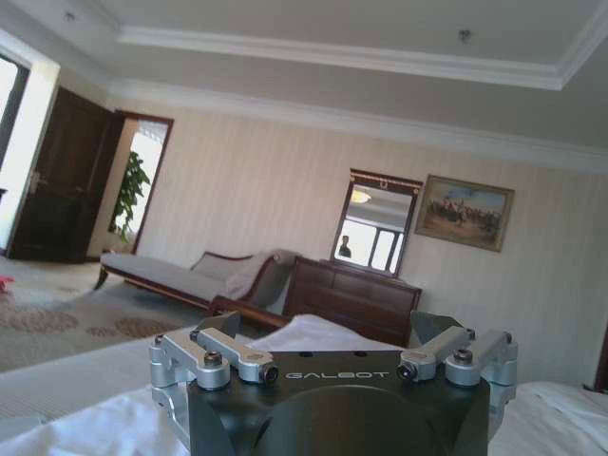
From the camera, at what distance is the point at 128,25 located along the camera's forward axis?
351.1 centimetres

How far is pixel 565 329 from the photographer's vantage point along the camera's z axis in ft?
10.555

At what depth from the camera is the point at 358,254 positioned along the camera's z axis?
3.736m

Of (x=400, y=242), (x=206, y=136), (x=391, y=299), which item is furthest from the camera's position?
(x=206, y=136)

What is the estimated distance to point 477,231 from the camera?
11.462 ft

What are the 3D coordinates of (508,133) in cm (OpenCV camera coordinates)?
(188.3, -91.0, 343.4)

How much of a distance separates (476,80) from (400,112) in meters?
0.947

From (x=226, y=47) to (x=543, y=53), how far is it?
8.039 feet

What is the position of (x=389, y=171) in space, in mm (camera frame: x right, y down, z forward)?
(851, -613, 3786)

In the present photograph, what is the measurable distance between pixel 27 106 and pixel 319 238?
3571 millimetres

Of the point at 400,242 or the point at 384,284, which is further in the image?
the point at 400,242

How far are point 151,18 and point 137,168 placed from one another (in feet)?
7.081

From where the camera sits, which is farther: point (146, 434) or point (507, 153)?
point (507, 153)

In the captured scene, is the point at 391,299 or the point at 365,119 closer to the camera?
the point at 391,299

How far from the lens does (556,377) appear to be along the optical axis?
10.453ft

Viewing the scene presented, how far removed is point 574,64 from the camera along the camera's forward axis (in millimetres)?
2348

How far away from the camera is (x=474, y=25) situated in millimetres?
2344

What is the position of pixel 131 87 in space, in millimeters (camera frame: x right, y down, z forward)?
(-2205, -1838, 4748)

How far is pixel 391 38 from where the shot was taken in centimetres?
269.9

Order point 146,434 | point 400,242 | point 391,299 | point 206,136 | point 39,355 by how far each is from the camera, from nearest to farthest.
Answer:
point 146,434
point 39,355
point 391,299
point 400,242
point 206,136

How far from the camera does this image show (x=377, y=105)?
11.806 feet

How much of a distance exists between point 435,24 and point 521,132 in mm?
1502

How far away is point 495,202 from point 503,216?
0.474ft
